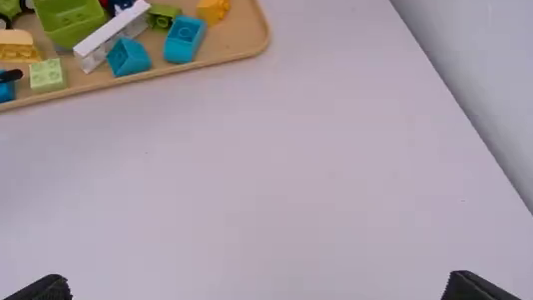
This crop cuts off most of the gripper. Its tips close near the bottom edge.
From where this photo was taken, how far away is the yellow block at (214, 4)?
approximately 17.8 in

From where this photo was taken, how far away is the wooden tray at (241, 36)?
approximately 18.6 in

Gripper-to-yellow block at (214, 4) alignment offset, please.
left 2.0 in, then up 1.1 in

How far to the left or right of where the gripper is pointing is the wooden tray?
left 0.9 in

